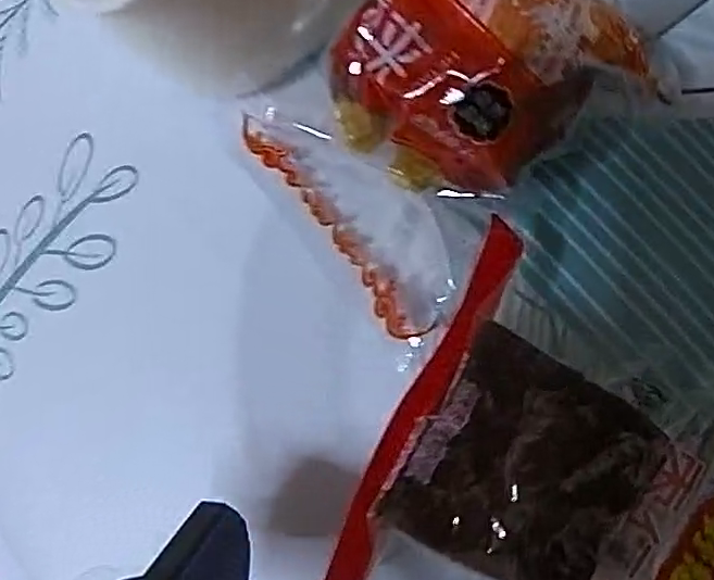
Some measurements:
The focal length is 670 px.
The spot at pixel (525,34) has a depth from the camera of 10.4 cm.
The tablecloth located at (69,354) has a depth from the camera of 15.3 cm.
The camera depth at the spot at pixel (285,459) is 13.6 cm.
The estimated depth of the spot at pixel (487,198) from the camera is 13.7 cm.
Looking through the camera, the spot at pixel (621,64) is about 10.7 cm away.
Looking through the camera, the red-edged dark snack packet located at (558,495) is about 10.6 cm away.
In camera coordinates, the spot at pixel (7,237) has a depth of 16.6 cm.
